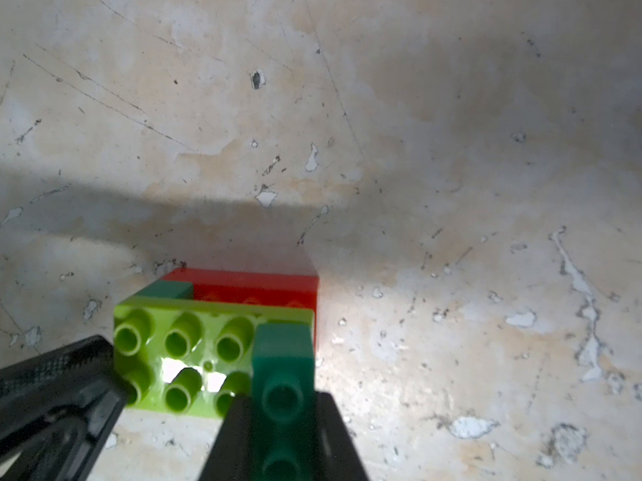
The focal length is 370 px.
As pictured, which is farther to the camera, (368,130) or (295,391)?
(368,130)

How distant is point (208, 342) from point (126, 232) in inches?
3.03

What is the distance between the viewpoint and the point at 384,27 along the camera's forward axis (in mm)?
143

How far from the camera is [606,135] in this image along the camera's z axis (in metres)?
0.148

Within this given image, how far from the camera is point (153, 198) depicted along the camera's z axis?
15.4cm

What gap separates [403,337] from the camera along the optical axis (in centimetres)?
16.1

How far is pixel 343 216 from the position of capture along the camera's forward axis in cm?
15.4

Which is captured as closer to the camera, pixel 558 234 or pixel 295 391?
pixel 295 391

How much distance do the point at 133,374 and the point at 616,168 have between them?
0.179 metres

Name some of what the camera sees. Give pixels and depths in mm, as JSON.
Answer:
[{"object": "lime-green brick", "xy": [183, 337], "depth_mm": 111}, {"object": "end dark-green brick", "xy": [280, 355], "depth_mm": 84}]

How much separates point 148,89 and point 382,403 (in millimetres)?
157

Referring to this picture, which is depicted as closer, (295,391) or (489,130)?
(295,391)

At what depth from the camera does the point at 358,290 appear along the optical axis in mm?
159

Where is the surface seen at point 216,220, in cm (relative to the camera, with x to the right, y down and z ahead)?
(-4.5, -0.8, 15.5)

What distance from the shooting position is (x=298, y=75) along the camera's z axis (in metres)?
0.145

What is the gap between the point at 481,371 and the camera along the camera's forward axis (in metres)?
0.163

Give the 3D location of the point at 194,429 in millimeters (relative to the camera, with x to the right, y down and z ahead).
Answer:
(-58, 79, 170)

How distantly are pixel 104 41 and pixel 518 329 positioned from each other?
0.664ft
